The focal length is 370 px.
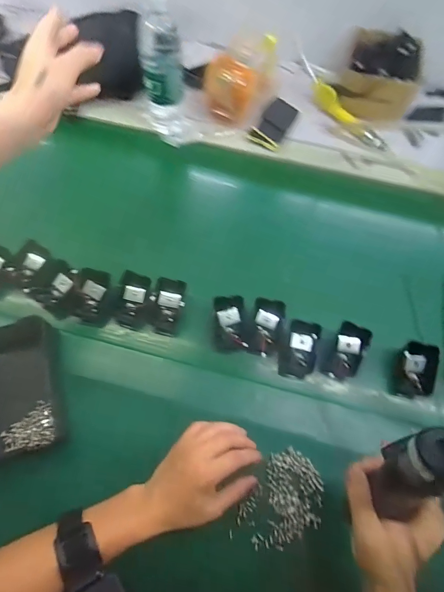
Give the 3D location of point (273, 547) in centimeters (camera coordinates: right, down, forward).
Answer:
(5.8, 28.3, 41.4)

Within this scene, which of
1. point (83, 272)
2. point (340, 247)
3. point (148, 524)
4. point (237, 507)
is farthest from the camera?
point (340, 247)

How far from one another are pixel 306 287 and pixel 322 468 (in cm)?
53.7

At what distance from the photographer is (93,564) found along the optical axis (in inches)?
13.78

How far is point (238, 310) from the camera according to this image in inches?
20.31

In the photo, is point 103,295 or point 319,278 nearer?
point 103,295

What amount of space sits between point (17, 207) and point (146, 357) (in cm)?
48.2

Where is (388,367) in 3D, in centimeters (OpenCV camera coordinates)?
(30.1, 13.0, 66.6)

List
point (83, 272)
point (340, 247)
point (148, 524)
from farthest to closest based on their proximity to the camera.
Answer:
1. point (340, 247)
2. point (83, 272)
3. point (148, 524)

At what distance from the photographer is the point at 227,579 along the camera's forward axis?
1.355 feet

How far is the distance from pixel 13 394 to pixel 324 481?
435 mm

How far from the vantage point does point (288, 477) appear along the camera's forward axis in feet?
1.448

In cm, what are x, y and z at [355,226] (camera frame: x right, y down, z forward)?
(30.4, -15.9, 83.5)

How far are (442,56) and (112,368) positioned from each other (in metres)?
0.902

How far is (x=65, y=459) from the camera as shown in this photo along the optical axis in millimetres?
525

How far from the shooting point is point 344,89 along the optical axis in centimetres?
66.6

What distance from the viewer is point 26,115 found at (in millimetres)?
360

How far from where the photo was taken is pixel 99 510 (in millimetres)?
384

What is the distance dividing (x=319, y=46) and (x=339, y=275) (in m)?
0.640

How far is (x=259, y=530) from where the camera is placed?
1.382 feet

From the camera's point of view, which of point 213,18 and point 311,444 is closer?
point 311,444

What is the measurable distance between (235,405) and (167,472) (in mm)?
123
